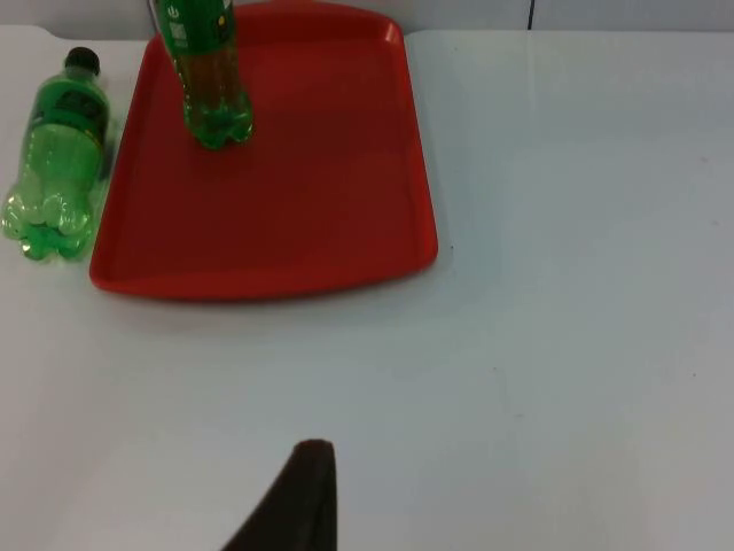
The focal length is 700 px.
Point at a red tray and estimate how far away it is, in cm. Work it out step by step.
Location: (317, 207)
Edges: (116, 171), (417, 130)
Size in pixels = sqrt((417 - 116)^2 + (171 - 130)^2) = 304 px
Actual size ≈ 25.6 cm
Depth = focal length * actual size / size in pixels = 700 * 25.6 / 304 = 58.9 cm
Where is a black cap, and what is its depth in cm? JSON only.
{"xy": [83, 57], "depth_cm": 64.5}
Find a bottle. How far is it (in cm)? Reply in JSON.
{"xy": [47, 209], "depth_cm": 50.8}
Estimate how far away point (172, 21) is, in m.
0.514
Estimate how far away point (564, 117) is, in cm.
62.6
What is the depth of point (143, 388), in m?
0.457
